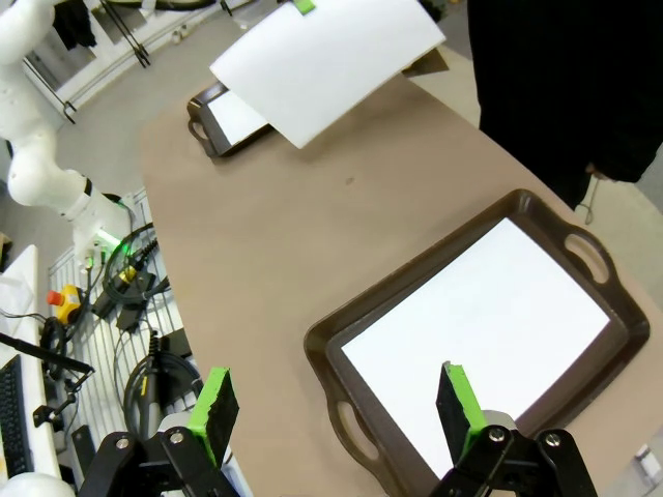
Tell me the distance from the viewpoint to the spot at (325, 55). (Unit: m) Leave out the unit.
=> 0.491
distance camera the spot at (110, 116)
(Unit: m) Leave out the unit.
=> 2.774
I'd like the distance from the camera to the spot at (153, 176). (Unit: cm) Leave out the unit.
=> 77.5
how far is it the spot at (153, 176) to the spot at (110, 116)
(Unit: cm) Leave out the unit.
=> 276.2
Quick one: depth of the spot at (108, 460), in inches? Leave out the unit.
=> 3.0
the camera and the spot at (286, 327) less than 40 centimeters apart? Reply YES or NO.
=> NO
